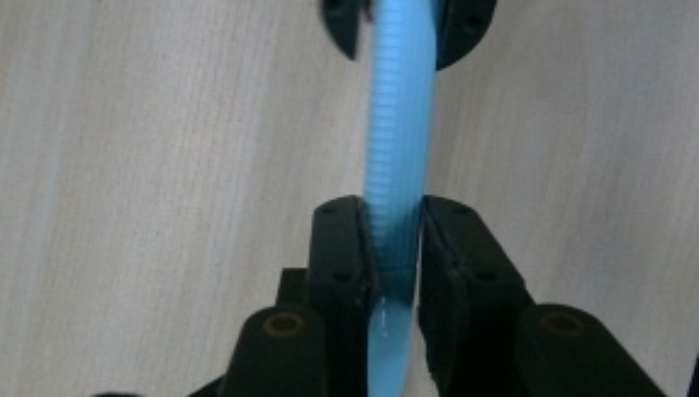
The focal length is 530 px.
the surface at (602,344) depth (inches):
2.5
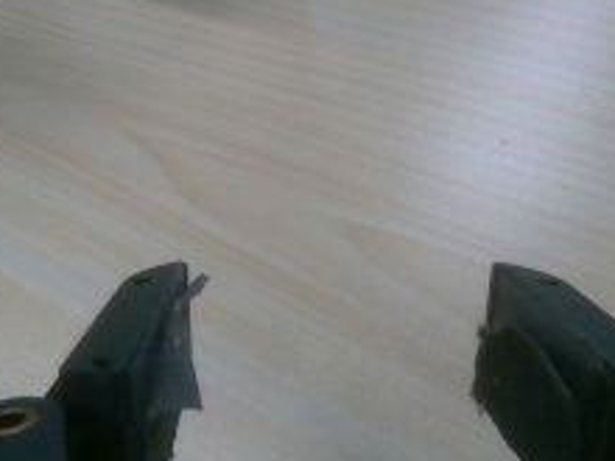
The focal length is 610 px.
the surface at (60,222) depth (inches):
7.3
